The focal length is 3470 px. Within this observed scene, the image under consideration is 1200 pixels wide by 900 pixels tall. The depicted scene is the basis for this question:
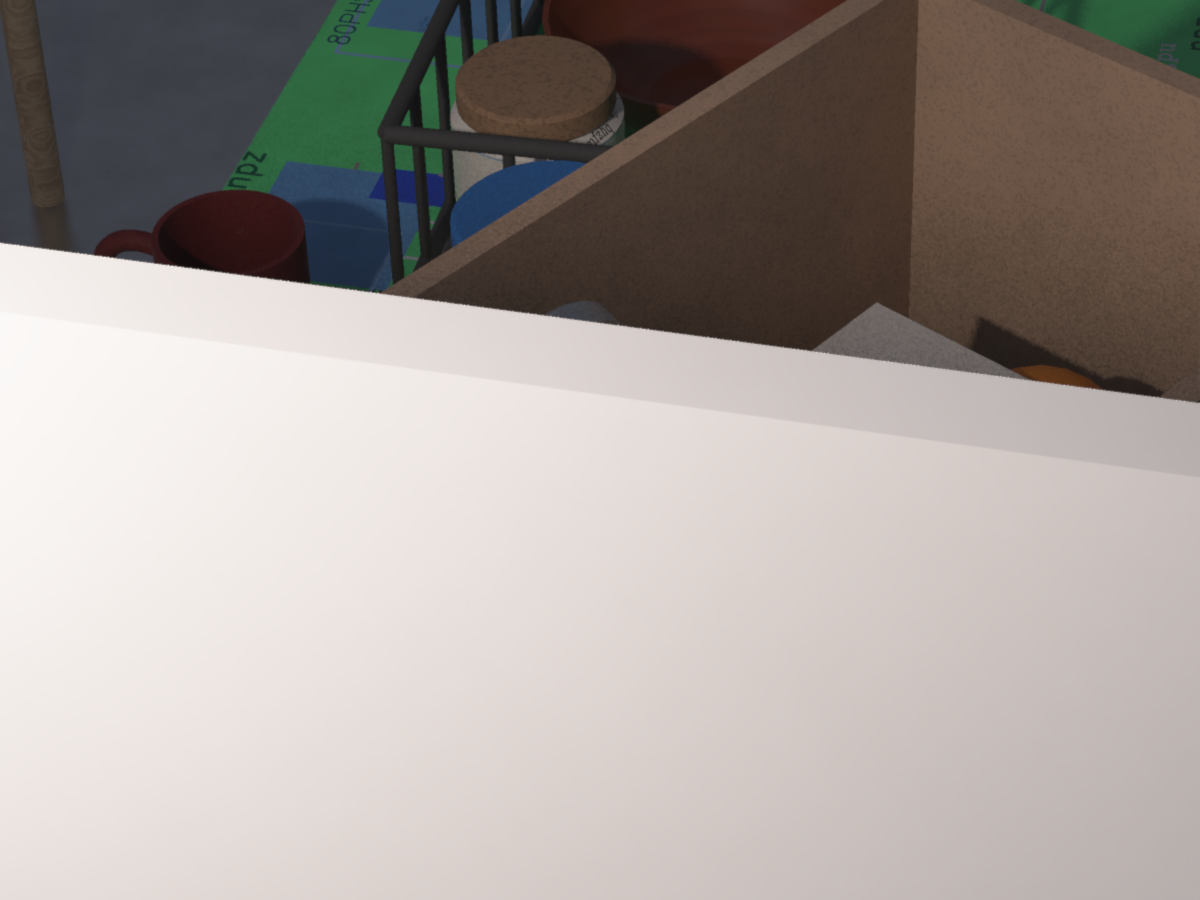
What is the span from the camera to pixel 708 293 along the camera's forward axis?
1.399 metres

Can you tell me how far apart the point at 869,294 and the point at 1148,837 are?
2.857 feet

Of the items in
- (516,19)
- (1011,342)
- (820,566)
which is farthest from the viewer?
(516,19)

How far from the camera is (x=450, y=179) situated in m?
1.662

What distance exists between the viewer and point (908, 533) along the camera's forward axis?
60.3cm

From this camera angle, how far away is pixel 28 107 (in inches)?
108.84

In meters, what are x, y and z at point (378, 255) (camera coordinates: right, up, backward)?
(-0.106, 0.093, -1.655)

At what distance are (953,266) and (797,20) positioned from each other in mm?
322

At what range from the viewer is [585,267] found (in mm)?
1328

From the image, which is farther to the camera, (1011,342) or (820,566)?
(1011,342)

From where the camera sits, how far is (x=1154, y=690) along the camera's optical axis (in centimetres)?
61.0

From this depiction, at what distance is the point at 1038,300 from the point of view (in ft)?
4.795

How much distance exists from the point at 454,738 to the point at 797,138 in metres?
0.766

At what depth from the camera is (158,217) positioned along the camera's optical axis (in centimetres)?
280.9

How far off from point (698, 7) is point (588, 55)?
0.633ft

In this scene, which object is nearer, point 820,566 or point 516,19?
point 820,566

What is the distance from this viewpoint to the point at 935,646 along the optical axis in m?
0.617

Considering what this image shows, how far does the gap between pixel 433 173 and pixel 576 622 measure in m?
1.087

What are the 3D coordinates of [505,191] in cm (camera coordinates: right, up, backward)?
(-3.9, 10.6, -142.3)

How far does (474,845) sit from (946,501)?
0.138 m

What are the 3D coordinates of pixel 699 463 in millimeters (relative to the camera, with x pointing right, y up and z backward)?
(17, -2, -605)

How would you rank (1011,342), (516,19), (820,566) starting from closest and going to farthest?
(820,566) < (1011,342) < (516,19)

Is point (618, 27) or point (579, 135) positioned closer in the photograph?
point (579, 135)
